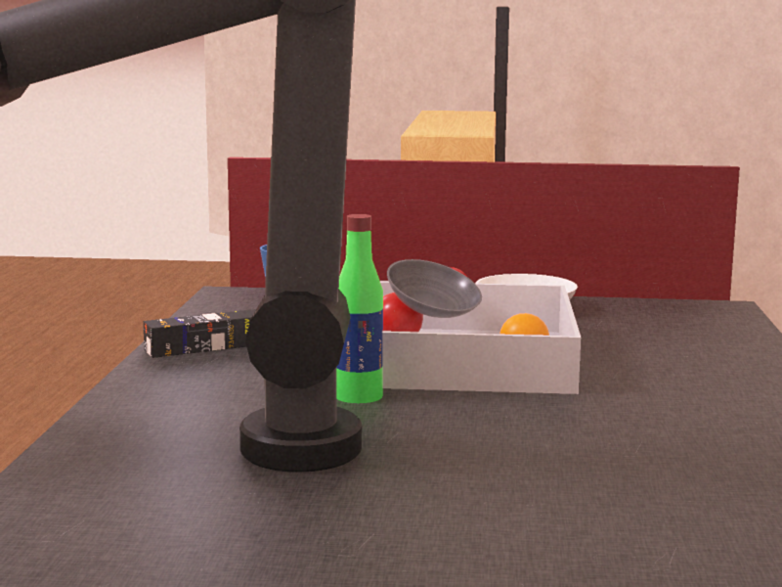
I'd like the distance from the camera to the box seen at (x=196, y=333). [centimeters] Roughly is fine. Digits only.
Answer: 171
I'd like the distance from the camera to the bottle seen at (x=364, y=320). [centimeters] Roughly is fine. Digits only.
Answer: 148
I'd like the distance from the camera to the bowl seen at (x=433, y=289). [centimeters] Roughly is fine. Digits only.
Answer: 177
I'd like the distance from the camera to the spot at pixel (x=628, y=174). [centimeters] Roughly is fine. Digits only.
Answer: 228
I'd like the distance from the camera to the spot at pixel (x=347, y=104). [centimeters] Roughly is fine. Digits only.
Answer: 124
